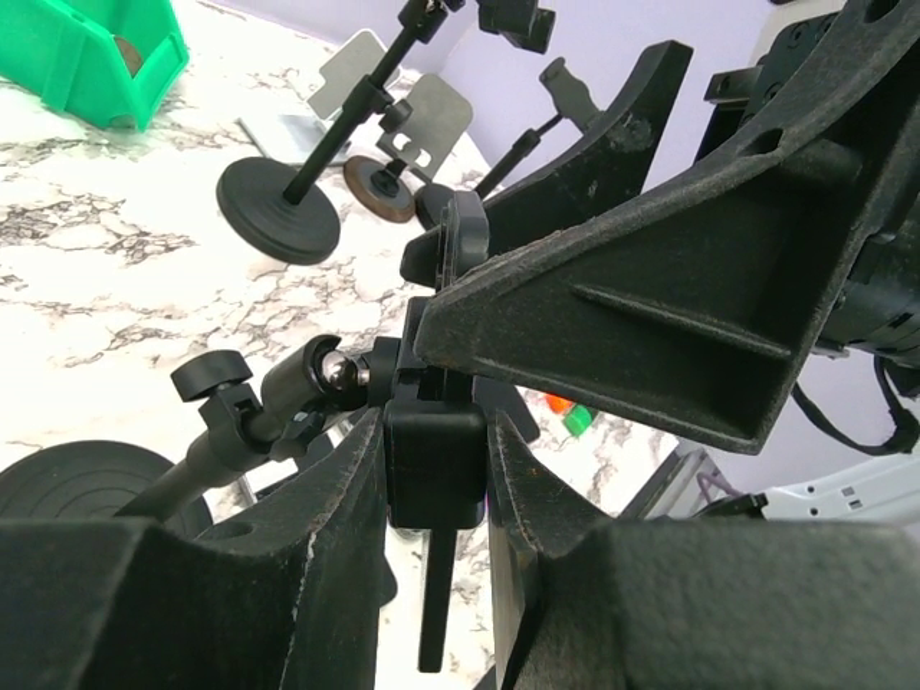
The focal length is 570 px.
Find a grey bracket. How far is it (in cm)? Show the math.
Location: (439, 121)
Edge pixels: (404, 161), (452, 89)
Size in the image = sqrt((452 - 404)**2 + (161 - 89)**2) = 87 px
Physical size ~ 8.9 cm
Distance from the camera = focal length * physical size / size in the image = 570 * 8.9 / 87 = 58.3 cm
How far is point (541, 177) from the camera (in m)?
0.193
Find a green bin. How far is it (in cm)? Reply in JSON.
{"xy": [101, 61], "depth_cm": 37.7}
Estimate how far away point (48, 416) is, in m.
0.297
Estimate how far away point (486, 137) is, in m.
0.931
